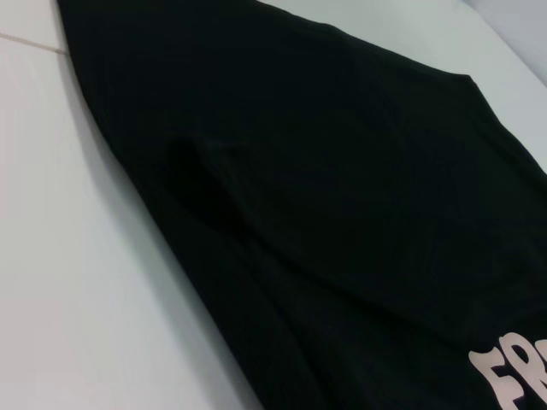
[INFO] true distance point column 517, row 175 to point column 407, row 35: 235mm
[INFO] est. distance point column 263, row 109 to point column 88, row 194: 160mm
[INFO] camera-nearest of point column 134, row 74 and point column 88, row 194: point column 88, row 194
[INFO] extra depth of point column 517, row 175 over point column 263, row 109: 160mm
